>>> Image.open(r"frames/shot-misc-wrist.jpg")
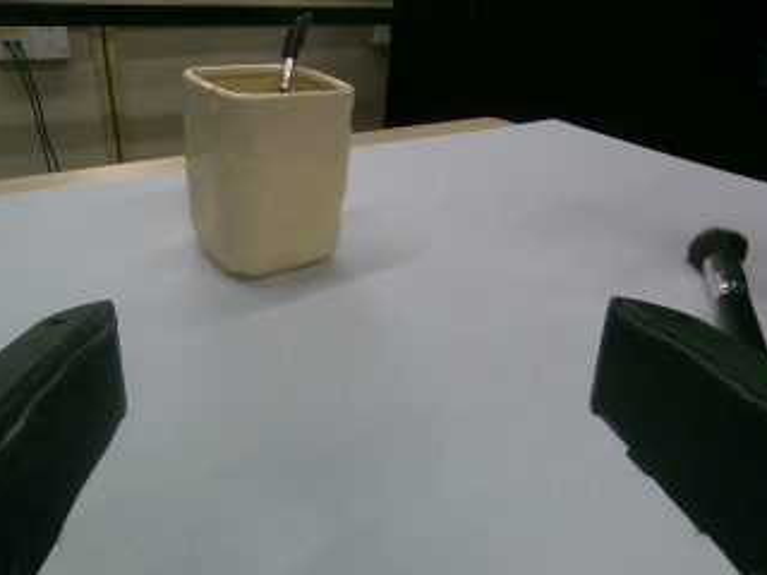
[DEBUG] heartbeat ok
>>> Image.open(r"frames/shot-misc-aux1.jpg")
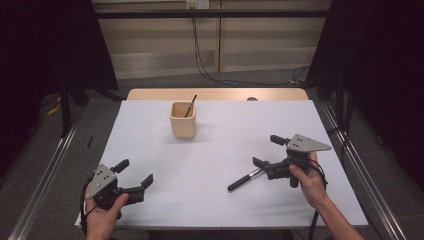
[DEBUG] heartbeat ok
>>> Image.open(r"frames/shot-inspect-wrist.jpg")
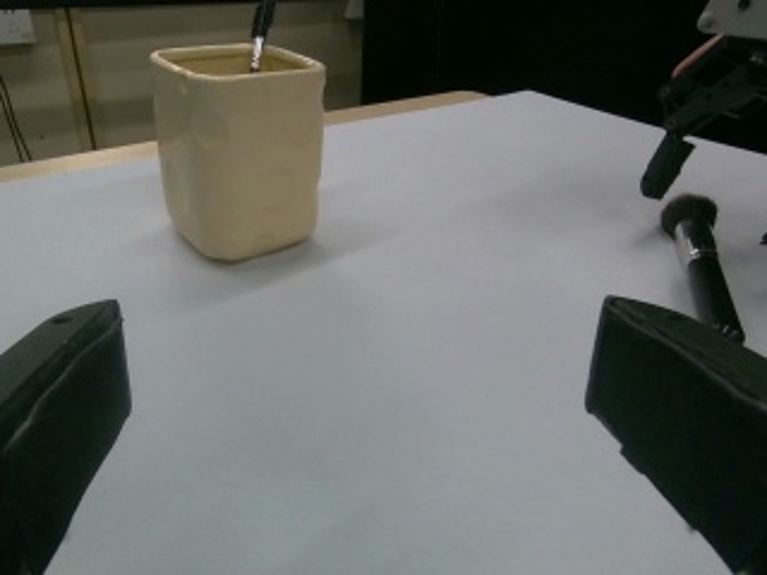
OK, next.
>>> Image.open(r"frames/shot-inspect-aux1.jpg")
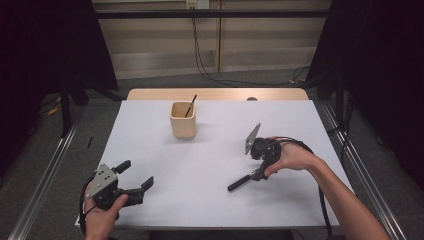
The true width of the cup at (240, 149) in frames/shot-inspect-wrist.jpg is 9.5 cm.
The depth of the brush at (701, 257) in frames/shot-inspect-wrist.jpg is 31.5 cm.
